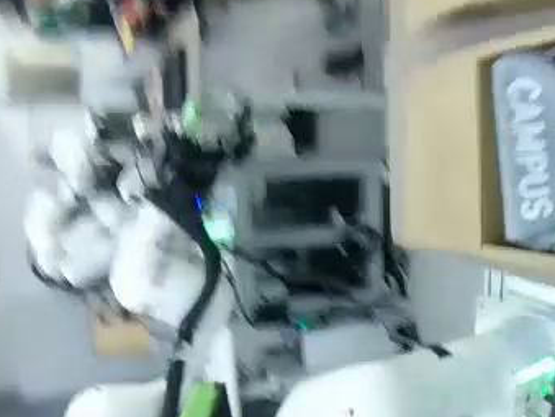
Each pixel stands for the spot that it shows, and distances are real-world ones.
The straight-line distance between pixel (259, 247) and pixel (326, 215) is 54 centimeters.
Looking at pixel (298, 285) and pixel (41, 309), the camera sits closer to pixel (298, 285).
Pixel (162, 58) and pixel (82, 404) are 178 centimeters apart.
